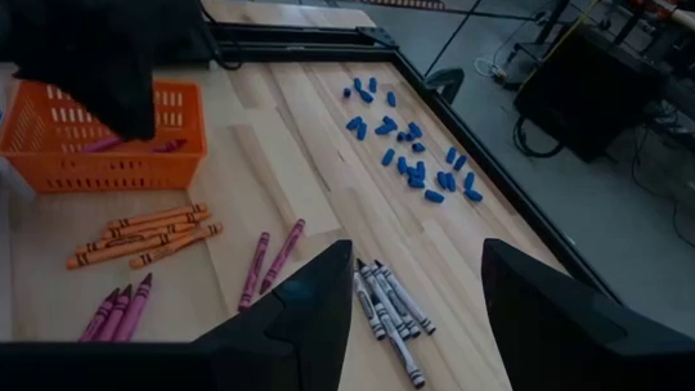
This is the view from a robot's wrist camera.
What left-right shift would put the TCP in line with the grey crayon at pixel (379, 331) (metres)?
left 0.010
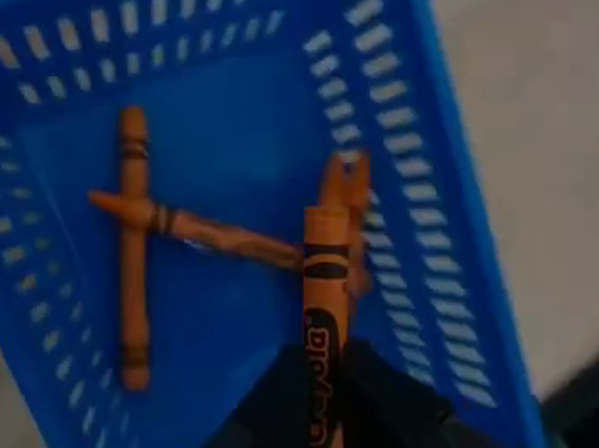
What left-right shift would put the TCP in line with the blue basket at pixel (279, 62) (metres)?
left 0.011
